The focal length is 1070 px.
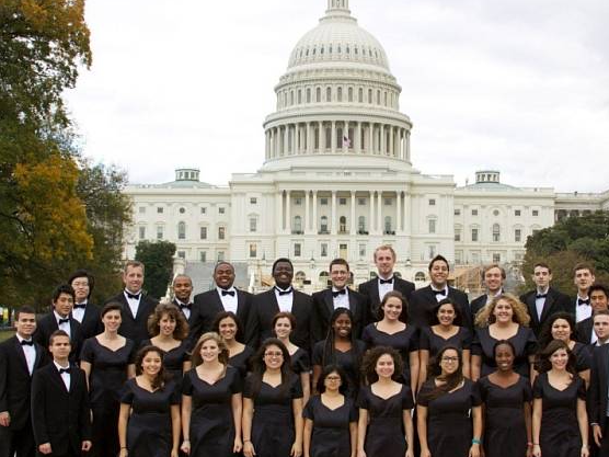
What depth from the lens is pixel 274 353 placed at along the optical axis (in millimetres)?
9868

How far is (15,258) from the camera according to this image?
99.6 feet

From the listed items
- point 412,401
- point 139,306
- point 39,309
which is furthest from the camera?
point 39,309

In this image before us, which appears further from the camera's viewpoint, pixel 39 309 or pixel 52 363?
pixel 39 309

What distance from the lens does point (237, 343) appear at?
10512 mm

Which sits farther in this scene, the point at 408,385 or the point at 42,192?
the point at 42,192

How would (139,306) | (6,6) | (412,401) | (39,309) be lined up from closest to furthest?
(412,401)
(139,306)
(6,6)
(39,309)

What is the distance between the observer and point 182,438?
1003cm

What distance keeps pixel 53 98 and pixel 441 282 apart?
21.1 metres

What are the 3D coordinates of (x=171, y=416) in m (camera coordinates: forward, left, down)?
(10.01, 1.24, 1.76)

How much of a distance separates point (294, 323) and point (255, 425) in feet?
3.49

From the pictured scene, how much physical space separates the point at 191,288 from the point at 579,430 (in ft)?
15.5

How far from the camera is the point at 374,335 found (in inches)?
414

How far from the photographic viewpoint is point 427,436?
32.0 feet

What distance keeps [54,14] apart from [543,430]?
21872 millimetres

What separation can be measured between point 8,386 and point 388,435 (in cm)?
364

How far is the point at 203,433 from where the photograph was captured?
32.4 feet

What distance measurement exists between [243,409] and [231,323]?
34.0 inches

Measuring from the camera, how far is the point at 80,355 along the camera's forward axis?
35.0 feet

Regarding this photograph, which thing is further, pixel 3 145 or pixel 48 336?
pixel 3 145

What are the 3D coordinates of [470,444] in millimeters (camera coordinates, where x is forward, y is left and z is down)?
(9848, -1538, 2000)

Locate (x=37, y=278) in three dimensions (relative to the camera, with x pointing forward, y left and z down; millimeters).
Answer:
(31129, 7693, 1459)

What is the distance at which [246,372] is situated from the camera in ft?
33.8
